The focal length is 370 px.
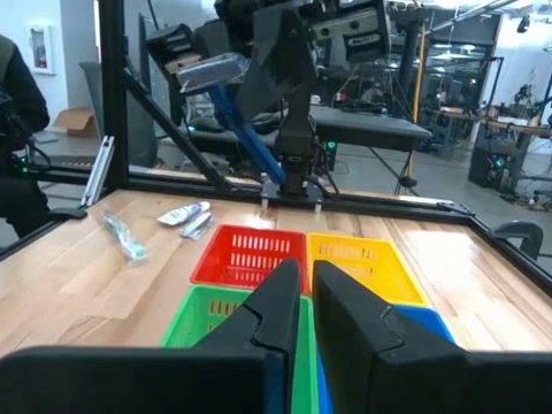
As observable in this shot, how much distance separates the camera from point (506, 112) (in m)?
4.16

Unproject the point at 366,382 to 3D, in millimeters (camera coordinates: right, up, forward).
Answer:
(16, -31, 65)

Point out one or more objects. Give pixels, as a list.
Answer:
- dark jacket (17, 90)

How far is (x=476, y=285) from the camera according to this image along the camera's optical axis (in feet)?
1.70

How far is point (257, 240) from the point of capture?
0.49 m

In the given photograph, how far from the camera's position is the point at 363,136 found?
1097mm

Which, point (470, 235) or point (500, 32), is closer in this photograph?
point (470, 235)

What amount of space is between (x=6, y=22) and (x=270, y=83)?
480.4cm

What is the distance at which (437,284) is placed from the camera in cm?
51.3

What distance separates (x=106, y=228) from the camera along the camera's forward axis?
0.58 meters

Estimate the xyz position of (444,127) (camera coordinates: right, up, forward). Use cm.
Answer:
(213.4, 101.2, 471.1)

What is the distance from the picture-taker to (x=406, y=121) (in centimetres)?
133.0

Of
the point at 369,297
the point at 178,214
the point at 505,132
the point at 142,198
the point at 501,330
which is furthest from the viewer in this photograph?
the point at 505,132

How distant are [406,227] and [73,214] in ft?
1.94

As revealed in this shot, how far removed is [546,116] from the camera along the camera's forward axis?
4017 mm

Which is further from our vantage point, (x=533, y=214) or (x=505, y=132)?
(x=505, y=132)

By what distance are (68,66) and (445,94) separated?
171.12 inches

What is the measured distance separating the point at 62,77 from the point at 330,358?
4.81 metres
